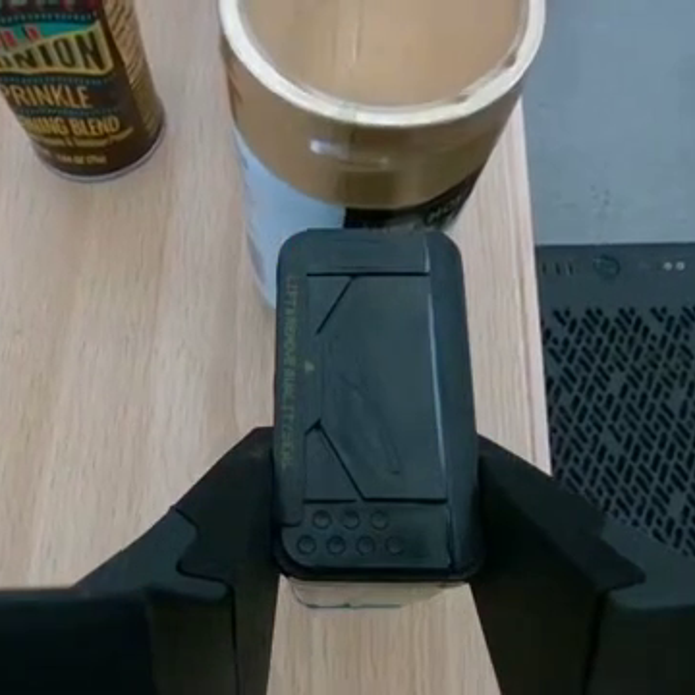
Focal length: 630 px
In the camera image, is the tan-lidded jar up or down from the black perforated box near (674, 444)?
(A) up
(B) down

A

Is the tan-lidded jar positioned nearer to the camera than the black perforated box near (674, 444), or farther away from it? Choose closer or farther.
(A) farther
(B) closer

B

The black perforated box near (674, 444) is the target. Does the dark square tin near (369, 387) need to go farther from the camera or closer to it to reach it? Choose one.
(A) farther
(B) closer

A

